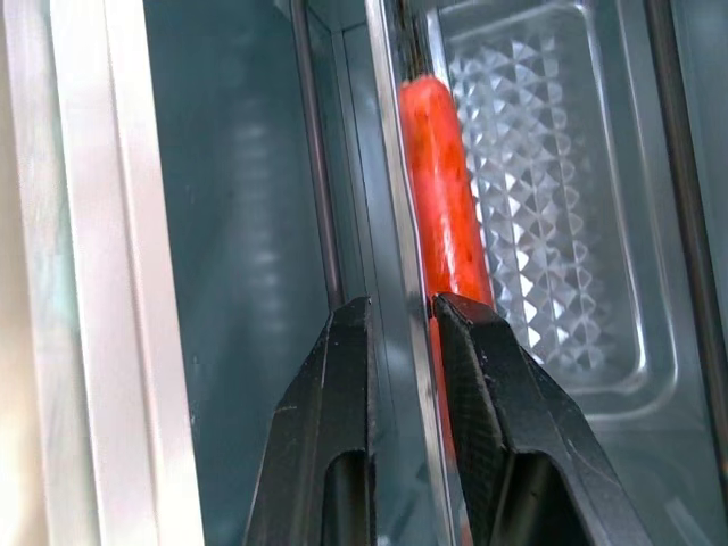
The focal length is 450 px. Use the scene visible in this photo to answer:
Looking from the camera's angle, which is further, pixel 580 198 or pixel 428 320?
pixel 580 198

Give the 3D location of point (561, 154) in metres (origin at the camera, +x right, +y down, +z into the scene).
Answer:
(0.126, -0.073, 0.277)

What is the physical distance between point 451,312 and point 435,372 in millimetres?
19

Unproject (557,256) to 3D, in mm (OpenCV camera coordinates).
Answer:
(126, -10, 282)

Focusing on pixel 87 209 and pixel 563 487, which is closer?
pixel 563 487

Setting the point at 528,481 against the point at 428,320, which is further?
the point at 428,320

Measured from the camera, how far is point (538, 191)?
0.929ft

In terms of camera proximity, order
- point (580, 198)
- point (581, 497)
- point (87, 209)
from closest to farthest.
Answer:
point (581, 497)
point (87, 209)
point (580, 198)

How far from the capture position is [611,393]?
25.1 centimetres

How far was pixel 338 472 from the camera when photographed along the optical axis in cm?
6.0

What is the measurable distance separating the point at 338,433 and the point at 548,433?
0.028 metres

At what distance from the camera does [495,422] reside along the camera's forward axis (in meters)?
0.062

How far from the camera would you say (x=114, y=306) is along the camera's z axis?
0.300ft

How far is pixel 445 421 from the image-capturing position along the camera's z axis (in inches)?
3.83

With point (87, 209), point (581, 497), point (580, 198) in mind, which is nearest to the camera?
point (581, 497)

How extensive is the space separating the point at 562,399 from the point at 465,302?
2.8 centimetres

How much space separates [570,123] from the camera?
0.906 feet

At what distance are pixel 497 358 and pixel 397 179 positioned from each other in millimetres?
46

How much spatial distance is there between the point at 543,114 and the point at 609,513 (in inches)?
10.83

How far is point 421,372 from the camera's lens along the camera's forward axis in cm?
9.9

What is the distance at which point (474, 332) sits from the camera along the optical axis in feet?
0.246

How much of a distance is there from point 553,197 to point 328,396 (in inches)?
10.10

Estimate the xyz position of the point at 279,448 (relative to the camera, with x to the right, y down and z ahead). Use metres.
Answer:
(-0.011, 0.024, 0.060)
